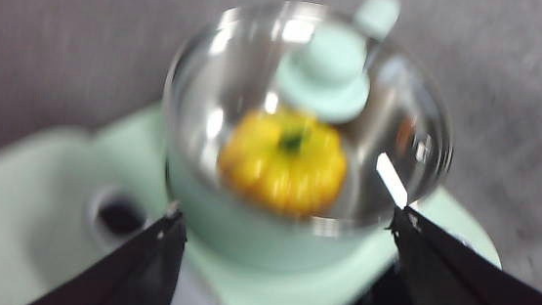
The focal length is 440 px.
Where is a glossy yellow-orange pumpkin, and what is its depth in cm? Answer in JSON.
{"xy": [282, 160], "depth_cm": 24.4}
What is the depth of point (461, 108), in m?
0.482
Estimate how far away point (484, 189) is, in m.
0.426
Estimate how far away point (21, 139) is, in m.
0.347
